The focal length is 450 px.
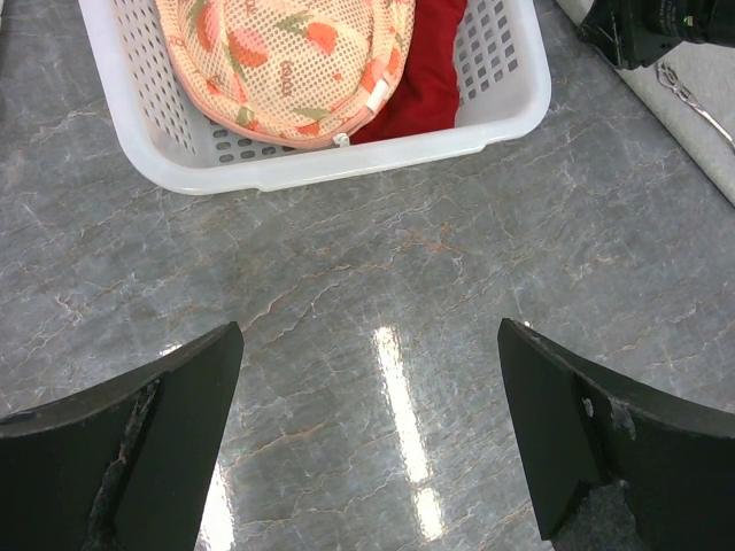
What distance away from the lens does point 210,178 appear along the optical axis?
23.3 centimetres

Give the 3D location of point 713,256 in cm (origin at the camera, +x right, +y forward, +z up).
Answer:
(35.4, 46.3, 2.1)

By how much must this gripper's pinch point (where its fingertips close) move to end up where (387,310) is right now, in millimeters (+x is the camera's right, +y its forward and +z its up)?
(13, 214, -8)

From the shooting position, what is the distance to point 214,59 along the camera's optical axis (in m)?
0.296

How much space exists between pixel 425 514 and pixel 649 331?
0.902ft

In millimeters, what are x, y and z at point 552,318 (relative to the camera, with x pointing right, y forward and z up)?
(161, 404, -37)

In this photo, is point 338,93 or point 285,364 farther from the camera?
point 285,364

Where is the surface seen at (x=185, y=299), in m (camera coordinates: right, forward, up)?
(-0.136, 0.323, -0.016)

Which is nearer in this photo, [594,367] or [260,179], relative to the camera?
[594,367]

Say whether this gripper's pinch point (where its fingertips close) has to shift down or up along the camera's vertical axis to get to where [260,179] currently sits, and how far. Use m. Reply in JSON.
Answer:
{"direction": "up", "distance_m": 0.071}

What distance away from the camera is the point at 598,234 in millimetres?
425

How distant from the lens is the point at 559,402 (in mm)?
101

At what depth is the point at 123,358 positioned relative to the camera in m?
0.309

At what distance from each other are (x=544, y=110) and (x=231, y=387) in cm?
26.3

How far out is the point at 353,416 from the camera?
0.349 metres

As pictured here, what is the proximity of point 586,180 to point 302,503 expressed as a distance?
0.377 m

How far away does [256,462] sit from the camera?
0.327 metres

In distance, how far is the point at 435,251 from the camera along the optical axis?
1.243 feet

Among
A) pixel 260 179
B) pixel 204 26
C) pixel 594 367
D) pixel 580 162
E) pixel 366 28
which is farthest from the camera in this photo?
pixel 580 162

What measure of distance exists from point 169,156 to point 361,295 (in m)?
0.174

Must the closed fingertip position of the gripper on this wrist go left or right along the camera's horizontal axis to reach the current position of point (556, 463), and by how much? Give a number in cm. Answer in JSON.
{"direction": "right", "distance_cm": 4.4}

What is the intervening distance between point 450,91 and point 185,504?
319 mm

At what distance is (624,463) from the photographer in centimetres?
7.5

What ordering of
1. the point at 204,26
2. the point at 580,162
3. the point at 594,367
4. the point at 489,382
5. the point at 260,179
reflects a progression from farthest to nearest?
1. the point at 580,162
2. the point at 489,382
3. the point at 204,26
4. the point at 260,179
5. the point at 594,367

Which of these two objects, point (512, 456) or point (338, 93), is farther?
point (512, 456)

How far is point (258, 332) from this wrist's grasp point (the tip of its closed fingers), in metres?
0.205

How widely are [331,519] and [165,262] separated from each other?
0.745 feet
